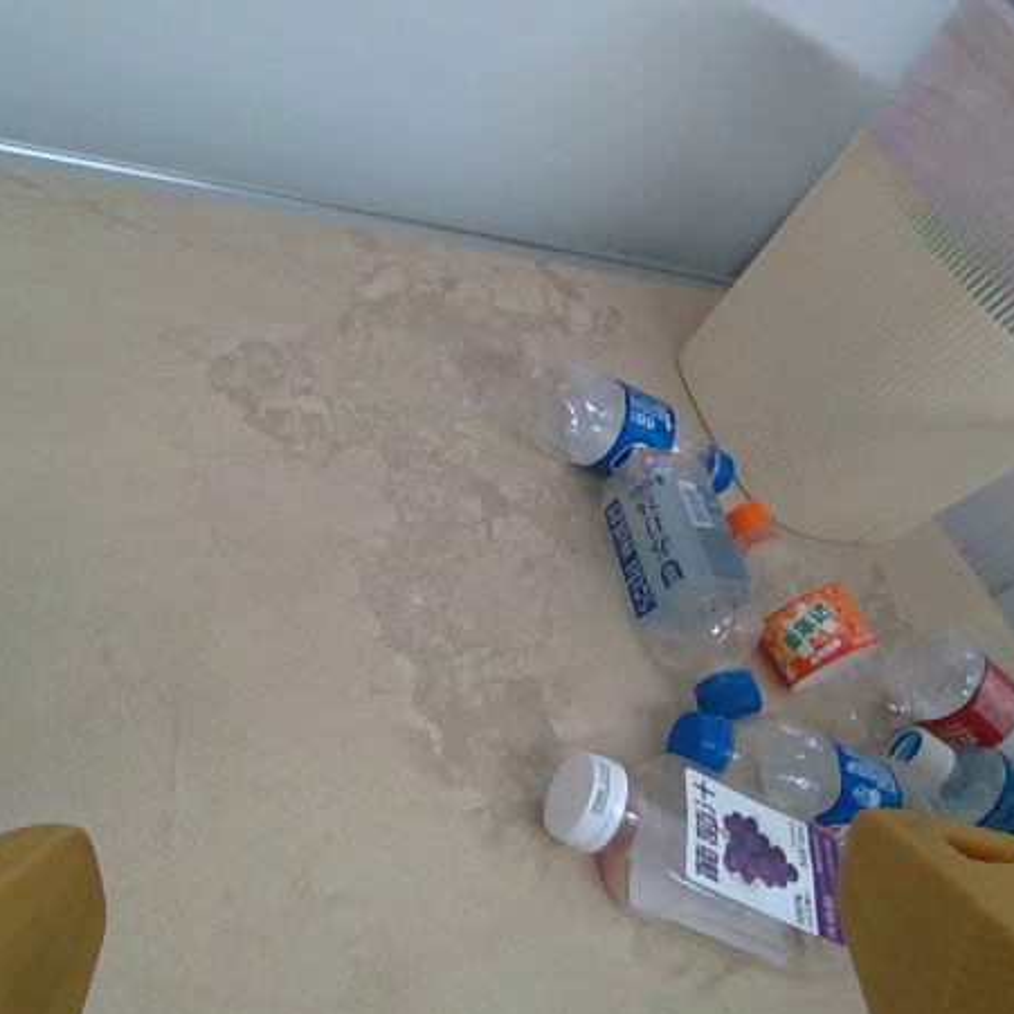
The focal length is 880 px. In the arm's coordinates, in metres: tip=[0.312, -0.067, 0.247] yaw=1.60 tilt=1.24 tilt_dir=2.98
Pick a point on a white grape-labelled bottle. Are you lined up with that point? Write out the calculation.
White grape-labelled bottle: pixel (695, 855)
Spot straight below the gripper: below the picture
Error right in the picture ~ 0.216 m
Error up in the picture ~ 0.110 m
Picture right, in the arm's axes = (cos(yaw), sin(yaw)) = (cos(1.60), sin(1.60)) = (-0.029, 1.000)
Picture up, in the arm's axes = (-sin(yaw), cos(yaw)) = (-1.000, -0.029)
Move = error right * picture right + error up * picture up = 0.216 * (-0.029, 1.000) + 0.110 * (-1.000, -0.029) = (-0.116, 0.213) m
Goal = tip + move = (0.312, -0.067) + (-0.116, 0.213) = (0.196, 0.146) m
Length of the move = sqrt((-0.116)**2 + 0.213**2) = 0.243 m
Lined up (within 0.02 m)? 0.243 >= 0.02, so no
